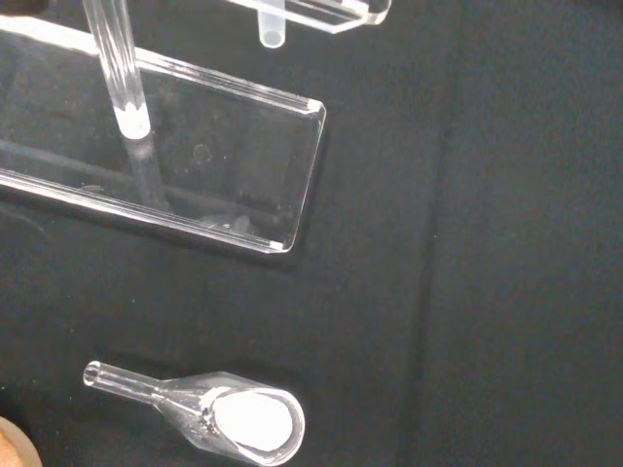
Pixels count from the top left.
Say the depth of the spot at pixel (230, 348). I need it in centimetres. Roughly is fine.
30
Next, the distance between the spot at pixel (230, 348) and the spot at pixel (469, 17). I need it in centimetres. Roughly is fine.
27
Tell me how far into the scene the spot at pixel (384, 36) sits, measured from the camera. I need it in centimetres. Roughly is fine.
38
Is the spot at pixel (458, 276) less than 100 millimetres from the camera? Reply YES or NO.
NO
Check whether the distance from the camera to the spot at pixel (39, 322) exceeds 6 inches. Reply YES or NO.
YES
